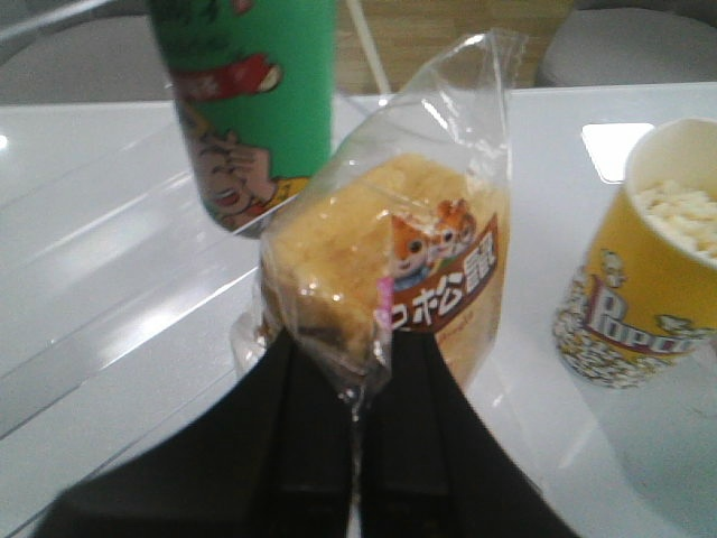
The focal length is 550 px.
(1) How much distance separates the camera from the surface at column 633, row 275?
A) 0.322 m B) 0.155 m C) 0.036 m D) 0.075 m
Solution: A) 0.322 m
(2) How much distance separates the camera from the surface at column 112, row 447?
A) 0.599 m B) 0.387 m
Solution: B) 0.387 m
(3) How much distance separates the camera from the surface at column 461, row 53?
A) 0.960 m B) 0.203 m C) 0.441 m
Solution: B) 0.203 m
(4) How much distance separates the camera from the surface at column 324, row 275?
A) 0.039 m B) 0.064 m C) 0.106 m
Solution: C) 0.106 m
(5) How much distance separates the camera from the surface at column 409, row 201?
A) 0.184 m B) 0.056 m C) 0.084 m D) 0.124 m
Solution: D) 0.124 m
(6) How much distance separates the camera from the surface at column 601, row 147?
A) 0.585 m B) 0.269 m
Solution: A) 0.585 m
